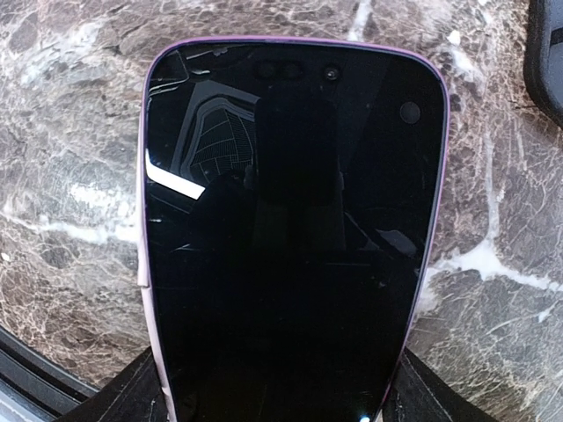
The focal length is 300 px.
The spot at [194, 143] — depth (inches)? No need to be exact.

3 in.

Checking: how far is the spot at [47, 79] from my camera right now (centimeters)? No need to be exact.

8 cm.

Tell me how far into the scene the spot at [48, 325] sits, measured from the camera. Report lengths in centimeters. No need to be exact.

9 cm.

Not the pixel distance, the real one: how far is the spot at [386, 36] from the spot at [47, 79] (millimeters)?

112 mm.

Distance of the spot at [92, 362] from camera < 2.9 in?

Nope.

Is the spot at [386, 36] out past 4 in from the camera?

Nope.

